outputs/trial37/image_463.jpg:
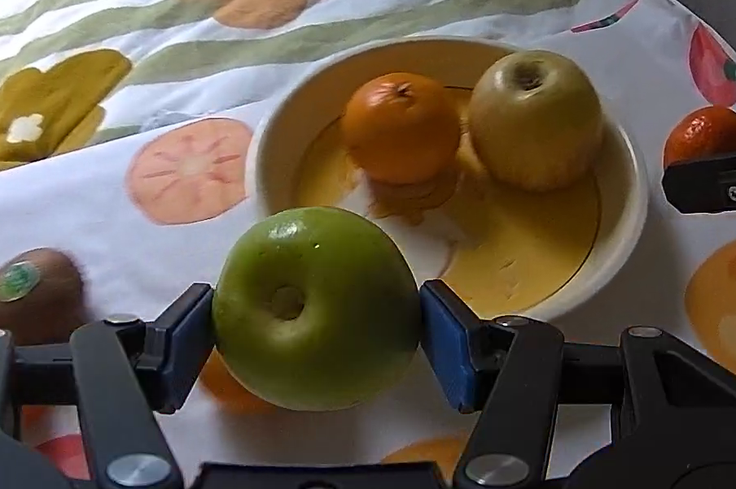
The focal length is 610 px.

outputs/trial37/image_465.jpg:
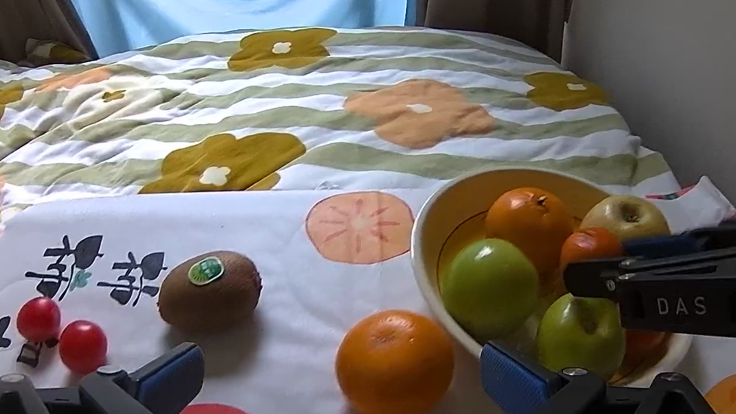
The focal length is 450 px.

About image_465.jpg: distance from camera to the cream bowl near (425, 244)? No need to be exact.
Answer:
~27 cm
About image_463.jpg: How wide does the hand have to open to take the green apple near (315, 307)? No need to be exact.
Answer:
~5 cm
